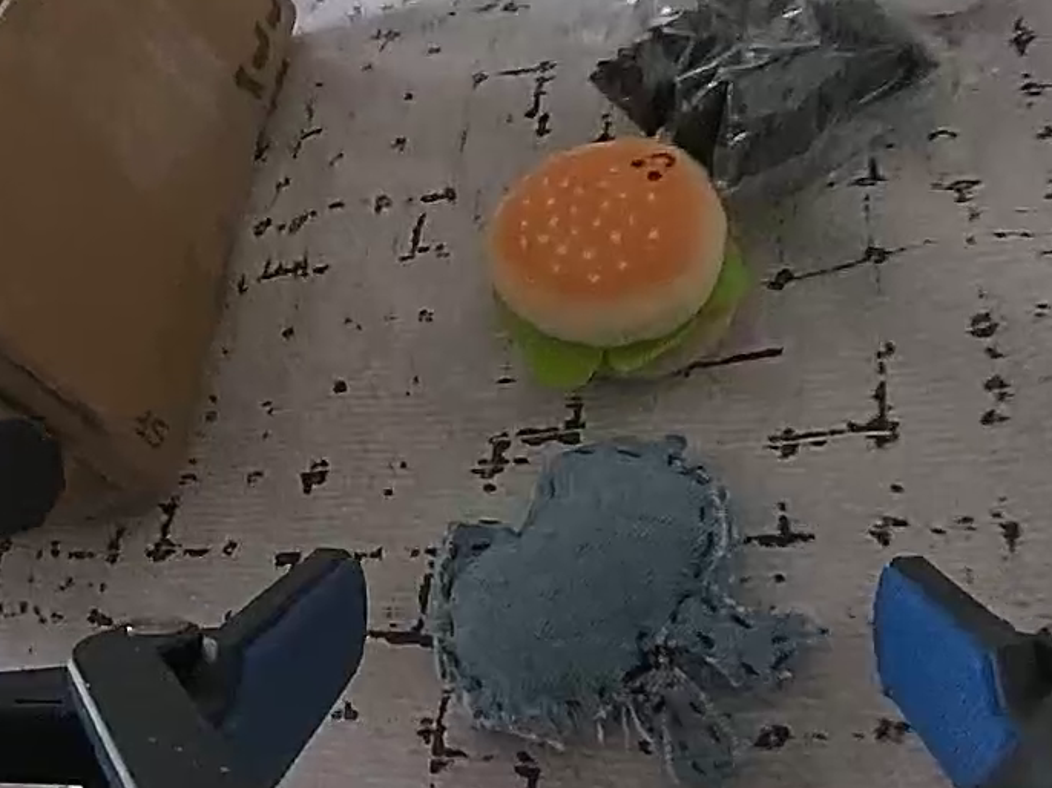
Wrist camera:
<question>If air were blown at the cardboard box located at column 11, row 167 from the photo's middle outward, which way would the cardboard box located at column 11, row 167 be pushed, left or right?</question>
<answer>left</answer>
<question>Pushing it toward the image centre, which direction does the cardboard box located at column 11, row 167 go: right or left?</question>
<answer>right</answer>
